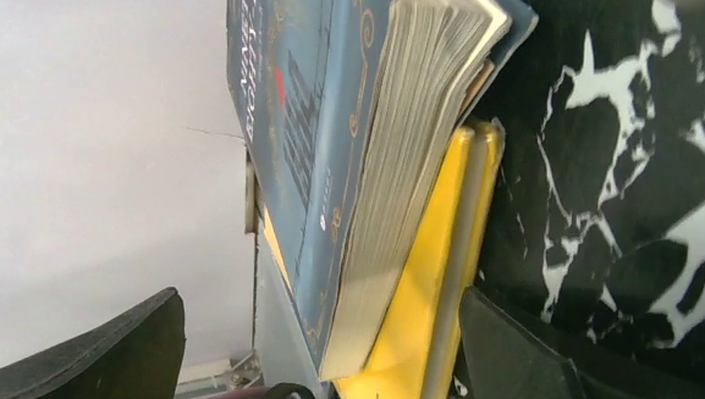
Query: Give me the depth of the surface at 500,42. (Unit: inches) Just the number.
Result: 4.8
Query: Tell me the distance from the viewpoint to the surface at 547,278. (Unit: inches) Just the number.
Result: 4.9
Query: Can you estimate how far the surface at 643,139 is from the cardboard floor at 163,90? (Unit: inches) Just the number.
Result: not in this picture
Query: The blue book at 328,115 closer than 4 inches to the lens? Return a boolean.
Result: false
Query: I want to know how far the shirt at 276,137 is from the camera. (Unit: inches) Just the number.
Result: not in the image
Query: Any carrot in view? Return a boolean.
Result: false
